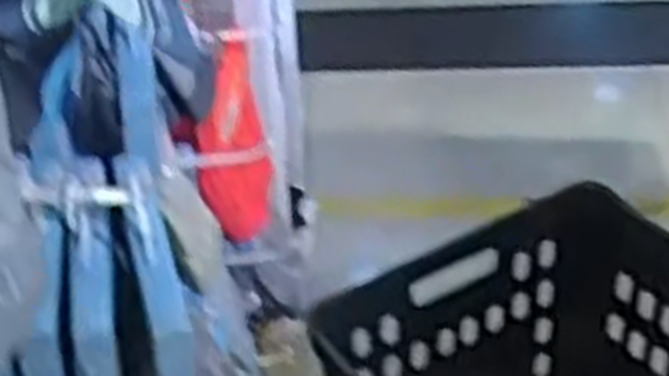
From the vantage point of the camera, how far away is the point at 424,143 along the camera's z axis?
7.724 feet

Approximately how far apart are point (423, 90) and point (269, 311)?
3.585ft

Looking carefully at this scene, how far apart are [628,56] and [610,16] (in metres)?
0.089

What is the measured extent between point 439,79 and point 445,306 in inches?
46.57

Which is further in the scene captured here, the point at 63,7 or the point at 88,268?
the point at 88,268

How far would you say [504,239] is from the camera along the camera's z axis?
1.460 meters

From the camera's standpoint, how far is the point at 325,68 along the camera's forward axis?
2.546m

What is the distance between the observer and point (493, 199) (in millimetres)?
2385

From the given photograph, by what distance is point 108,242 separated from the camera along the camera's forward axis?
0.624 metres

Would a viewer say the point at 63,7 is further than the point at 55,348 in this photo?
No

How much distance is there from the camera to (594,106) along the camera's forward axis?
2652 mm

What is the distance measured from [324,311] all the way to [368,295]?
5.2cm

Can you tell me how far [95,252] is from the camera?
62.0cm

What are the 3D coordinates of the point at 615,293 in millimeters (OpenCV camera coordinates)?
(326, 123, 1518)

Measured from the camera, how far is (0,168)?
39.5cm

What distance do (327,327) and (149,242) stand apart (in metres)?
0.816

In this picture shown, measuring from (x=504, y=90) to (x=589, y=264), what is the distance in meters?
1.164

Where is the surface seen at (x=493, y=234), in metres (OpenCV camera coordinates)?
(0.178, 0.052, 1.450)

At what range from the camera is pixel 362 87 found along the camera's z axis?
2.594 metres

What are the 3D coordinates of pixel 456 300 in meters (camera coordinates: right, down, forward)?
(0.139, 0.128, 1.473)
